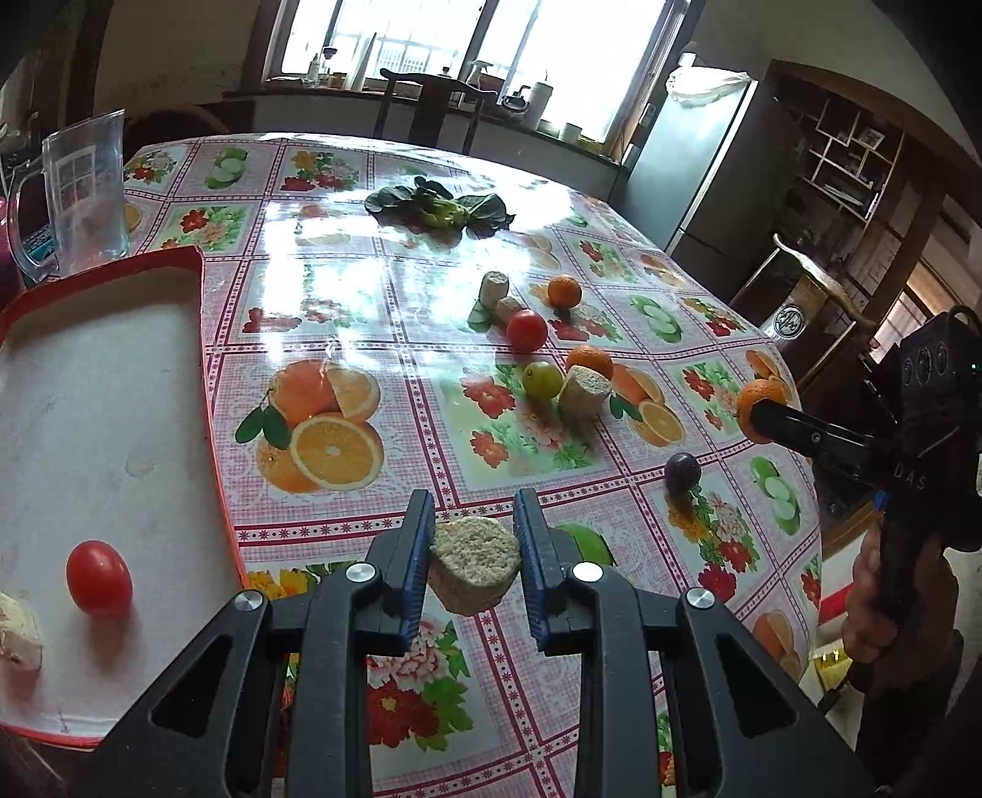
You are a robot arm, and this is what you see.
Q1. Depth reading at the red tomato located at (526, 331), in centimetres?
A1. The depth is 27.4cm.

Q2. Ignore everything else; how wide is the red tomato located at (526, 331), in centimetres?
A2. It's about 3.0cm across.

